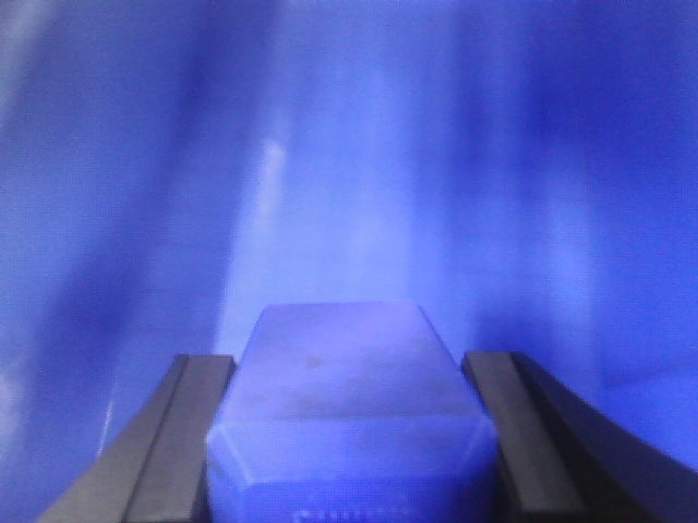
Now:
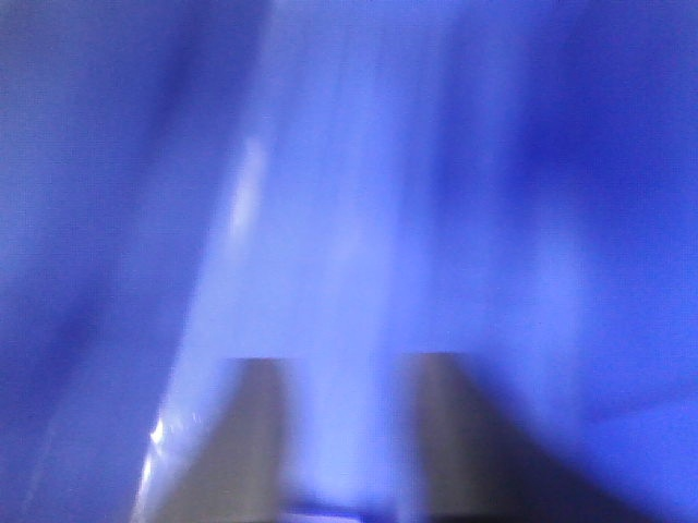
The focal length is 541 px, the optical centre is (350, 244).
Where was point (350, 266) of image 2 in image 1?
[370, 254]
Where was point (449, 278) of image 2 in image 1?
[466, 260]
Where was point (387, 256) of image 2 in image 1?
[405, 242]
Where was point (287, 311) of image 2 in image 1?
[313, 301]
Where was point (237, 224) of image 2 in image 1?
[260, 220]
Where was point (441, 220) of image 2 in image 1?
[455, 204]
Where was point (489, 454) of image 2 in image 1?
on the gripper
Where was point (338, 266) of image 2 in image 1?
[359, 255]
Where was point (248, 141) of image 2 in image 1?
[264, 136]
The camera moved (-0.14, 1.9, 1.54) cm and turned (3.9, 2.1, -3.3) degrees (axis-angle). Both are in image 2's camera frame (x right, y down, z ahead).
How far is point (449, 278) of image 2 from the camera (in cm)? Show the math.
In image 1: (466, 260)
Lens distortion: small
Corrected for the turn = (466, 260) rotated by (-3.9, -2.1, 3.3) degrees = (444, 303)
Disparity in y = 303 − 278 = 25 px
Pixels from centre = 303 − 244 = 59 px
Depth = (focal length × move down − pixels from centre × move ahead) / disparity = (541 × 1.9 − 59 × 1.54) / 25 = (1027.9 − 90.86) / 25 = 937.04 / 25 = 37.5 cm
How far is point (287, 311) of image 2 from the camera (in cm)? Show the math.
In image 1: (313, 301)
Lens distortion: small
Corrected for the turn = (313, 301) rotated by (-3.9, -2.1, 3.3) degrees = (288, 336)
Disparity in y = 336 − 311 = 25 px
Pixels from centre = 336 − 244 = 92 px
Depth = (focal length × move down − pixels from centre × move ahead) / disparity = (541 × 1.9 − 92 × 1.54) / 25 = (1027.9 − 141.68) / 25 = 886.22 / 25 = 35.4 cm
